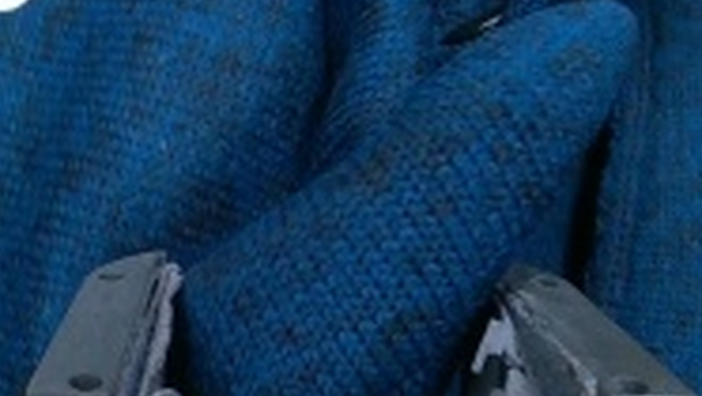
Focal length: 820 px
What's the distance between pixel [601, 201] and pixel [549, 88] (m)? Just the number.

0.071

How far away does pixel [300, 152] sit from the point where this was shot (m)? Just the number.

0.150

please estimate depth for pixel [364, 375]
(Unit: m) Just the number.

0.092

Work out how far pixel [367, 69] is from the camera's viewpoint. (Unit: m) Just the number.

0.144

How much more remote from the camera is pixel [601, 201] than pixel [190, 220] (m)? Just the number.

0.033

